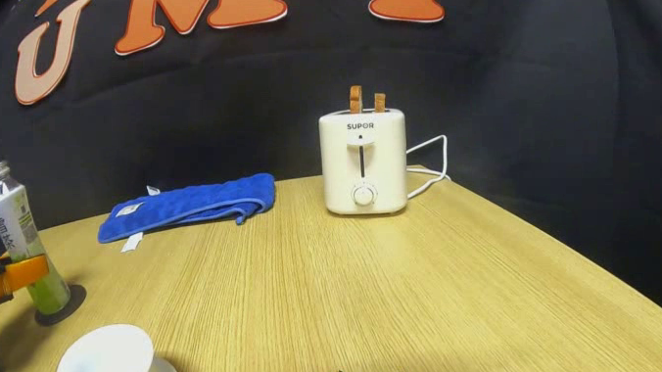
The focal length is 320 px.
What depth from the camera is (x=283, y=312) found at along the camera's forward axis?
0.263 m

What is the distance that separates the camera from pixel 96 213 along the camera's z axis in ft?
2.149

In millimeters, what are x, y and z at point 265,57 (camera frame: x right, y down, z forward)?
(-145, -323, 623)

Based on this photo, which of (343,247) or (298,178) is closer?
(343,247)

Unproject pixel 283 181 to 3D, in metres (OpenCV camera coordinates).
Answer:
(-0.113, -0.014, 0.744)

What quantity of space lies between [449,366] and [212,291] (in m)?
0.256

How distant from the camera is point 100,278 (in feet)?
1.167

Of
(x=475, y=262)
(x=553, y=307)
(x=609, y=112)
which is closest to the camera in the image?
(x=553, y=307)

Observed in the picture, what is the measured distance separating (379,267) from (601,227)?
2.378 feet

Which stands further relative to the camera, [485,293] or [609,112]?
[609,112]

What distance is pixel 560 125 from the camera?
0.641 metres

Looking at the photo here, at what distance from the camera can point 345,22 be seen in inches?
24.45

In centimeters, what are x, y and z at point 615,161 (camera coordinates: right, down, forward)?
(72.0, -12.3, 56.3)

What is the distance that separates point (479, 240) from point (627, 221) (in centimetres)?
62.3

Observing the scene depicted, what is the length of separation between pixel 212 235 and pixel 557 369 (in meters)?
0.492

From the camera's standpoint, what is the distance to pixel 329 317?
0.821 feet

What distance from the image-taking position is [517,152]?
0.719m

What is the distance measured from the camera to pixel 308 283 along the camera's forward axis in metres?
0.313

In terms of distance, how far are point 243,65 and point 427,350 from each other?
2.193ft

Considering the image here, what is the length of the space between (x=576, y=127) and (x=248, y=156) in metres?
0.816

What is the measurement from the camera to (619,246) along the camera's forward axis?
0.575 metres

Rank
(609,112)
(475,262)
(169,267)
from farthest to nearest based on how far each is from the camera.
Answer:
1. (609,112)
2. (169,267)
3. (475,262)

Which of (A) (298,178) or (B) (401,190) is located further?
(A) (298,178)
